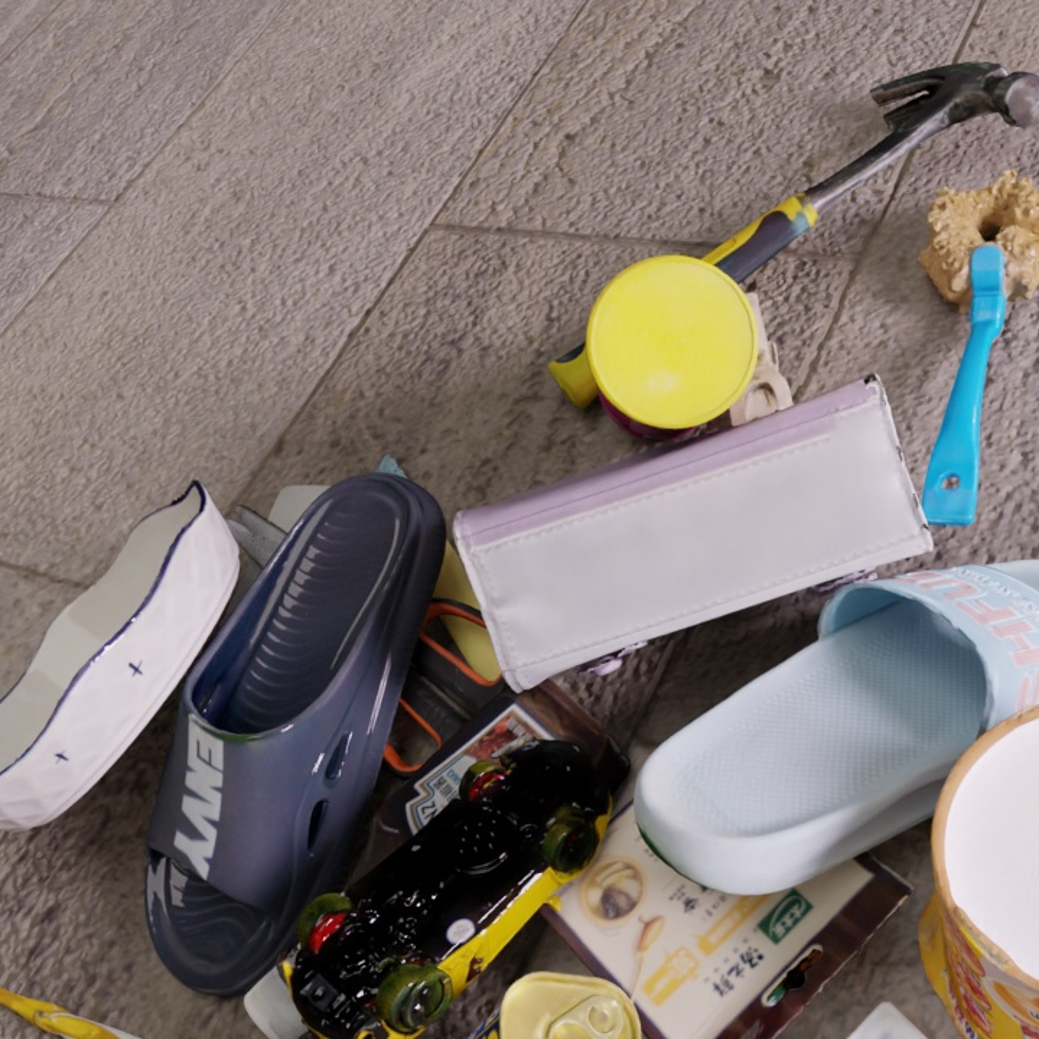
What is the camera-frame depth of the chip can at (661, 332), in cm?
64.6
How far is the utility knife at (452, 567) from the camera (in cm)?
73.1
